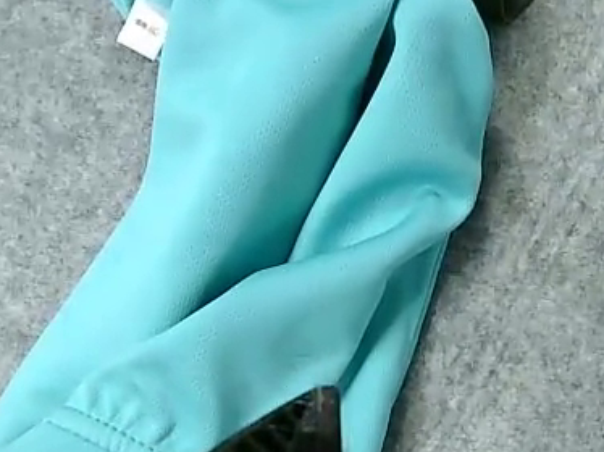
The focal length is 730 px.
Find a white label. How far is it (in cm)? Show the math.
Pixel: (144, 31)
Edges: (134, 51), (156, 6)
Size in pixels = sqrt((156 - 134)**2 + (51 - 6)**2) = 50 px
True size ~ 1.6 cm
Distance = focal length * true size / size in pixels = 730 * 1.6 / 50 = 23.4 cm
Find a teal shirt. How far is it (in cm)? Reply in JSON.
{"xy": [265, 272], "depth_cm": 21.2}
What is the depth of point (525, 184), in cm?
24.7
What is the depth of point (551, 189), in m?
0.24
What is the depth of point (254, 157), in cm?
20.3
